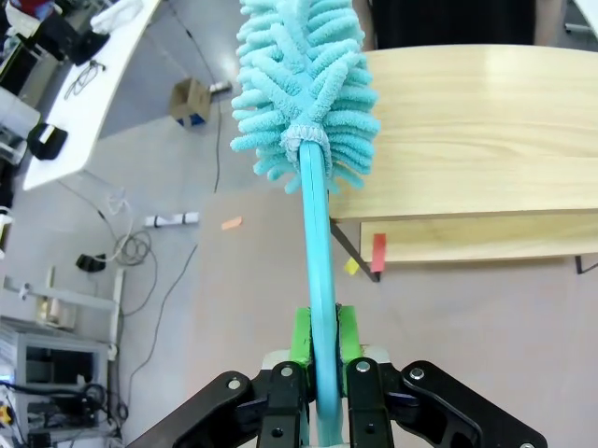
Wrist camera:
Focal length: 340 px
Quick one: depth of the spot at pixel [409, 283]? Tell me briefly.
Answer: Looks like 22.9 inches.
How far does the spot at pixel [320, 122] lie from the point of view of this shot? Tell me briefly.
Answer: About 5.2 inches from the camera.
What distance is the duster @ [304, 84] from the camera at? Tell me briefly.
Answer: I'd say 5.2 inches.
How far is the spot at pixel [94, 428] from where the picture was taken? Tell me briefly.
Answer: 58.7 inches or so.
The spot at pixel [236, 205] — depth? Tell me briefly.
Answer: 29.6 inches from the camera.
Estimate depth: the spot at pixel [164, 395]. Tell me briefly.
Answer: It's roughly 64.3 inches from the lens.
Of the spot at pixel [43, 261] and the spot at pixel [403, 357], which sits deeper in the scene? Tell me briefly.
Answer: The spot at pixel [43, 261] is deeper.
